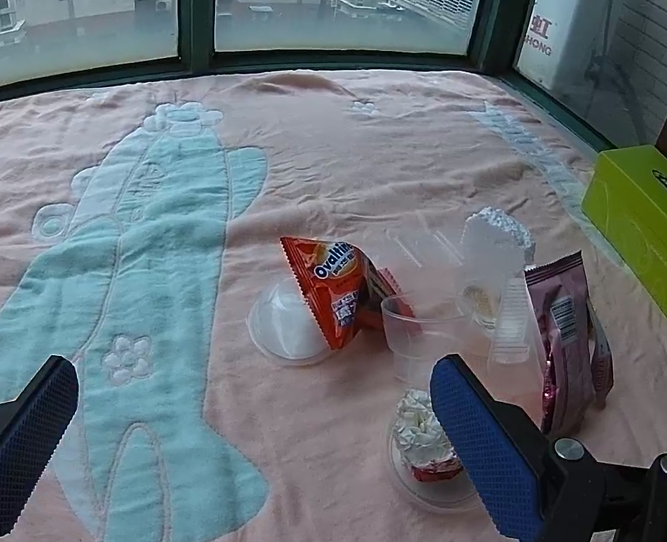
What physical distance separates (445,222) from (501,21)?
62.6cm

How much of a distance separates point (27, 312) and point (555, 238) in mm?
528

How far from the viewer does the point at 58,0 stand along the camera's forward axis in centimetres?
45.2

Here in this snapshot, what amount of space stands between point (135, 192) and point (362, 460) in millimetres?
324

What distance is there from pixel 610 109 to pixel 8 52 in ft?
4.57

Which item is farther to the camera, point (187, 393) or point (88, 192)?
point (88, 192)

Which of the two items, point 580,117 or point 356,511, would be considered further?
point 580,117

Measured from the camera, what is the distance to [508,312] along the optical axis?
30.2cm

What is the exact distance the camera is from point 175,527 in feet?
0.67

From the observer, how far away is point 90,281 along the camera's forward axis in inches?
12.20

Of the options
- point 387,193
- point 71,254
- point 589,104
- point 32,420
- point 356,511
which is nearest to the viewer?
point 32,420

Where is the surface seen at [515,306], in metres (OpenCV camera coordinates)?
(0.135, 0.027, 0.300)

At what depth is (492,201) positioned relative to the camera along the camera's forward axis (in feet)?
1.59

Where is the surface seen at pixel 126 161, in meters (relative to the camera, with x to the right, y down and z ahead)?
(-0.222, -0.119, 0.425)

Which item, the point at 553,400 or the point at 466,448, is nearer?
the point at 466,448

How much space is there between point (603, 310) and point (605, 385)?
125 mm

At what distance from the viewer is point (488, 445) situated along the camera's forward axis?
0.09m

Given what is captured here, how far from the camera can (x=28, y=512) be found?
18.1 centimetres

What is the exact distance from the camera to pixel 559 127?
715 millimetres

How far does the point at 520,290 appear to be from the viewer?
12.07 inches

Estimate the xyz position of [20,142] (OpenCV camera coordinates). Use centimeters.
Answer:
(-37.9, -15.6, 41.7)

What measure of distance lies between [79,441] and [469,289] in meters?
0.30

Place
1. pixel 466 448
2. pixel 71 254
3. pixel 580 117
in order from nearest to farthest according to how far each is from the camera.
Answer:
1. pixel 466 448
2. pixel 71 254
3. pixel 580 117
